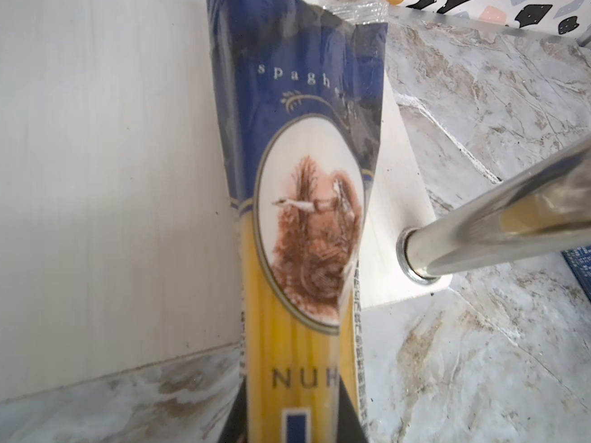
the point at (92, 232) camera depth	0.12 m
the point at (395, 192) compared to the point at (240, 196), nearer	the point at (240, 196)
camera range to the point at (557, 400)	0.25 m
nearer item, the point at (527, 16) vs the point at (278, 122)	the point at (278, 122)
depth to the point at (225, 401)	0.18 m
